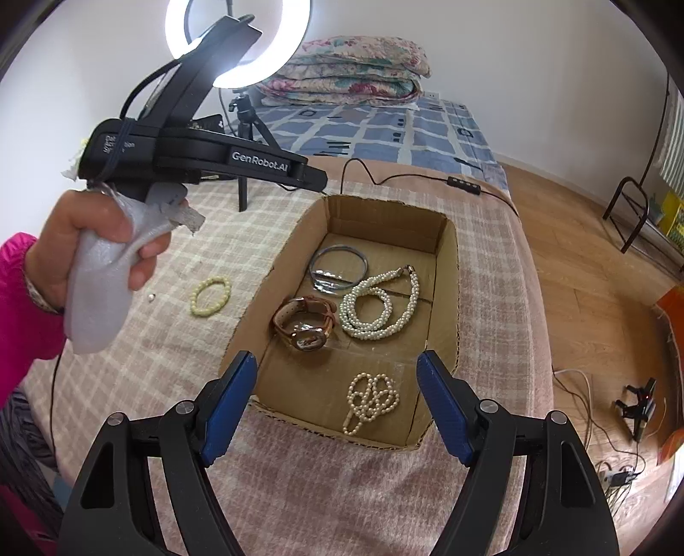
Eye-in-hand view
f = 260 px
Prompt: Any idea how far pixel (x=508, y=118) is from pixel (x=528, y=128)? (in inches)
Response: They're about 5.3 in apart.

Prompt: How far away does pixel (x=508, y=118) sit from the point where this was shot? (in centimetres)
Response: 104.3 cm, roughly.

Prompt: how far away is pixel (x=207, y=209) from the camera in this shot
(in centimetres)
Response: 43.3 cm, roughly.

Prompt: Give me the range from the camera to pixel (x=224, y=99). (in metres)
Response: The camera is 0.823 m from pixel (x=224, y=99).

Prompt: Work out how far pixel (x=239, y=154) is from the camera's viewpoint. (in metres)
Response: Maybe 0.110 m.

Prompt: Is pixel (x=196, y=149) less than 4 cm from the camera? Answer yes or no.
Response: No

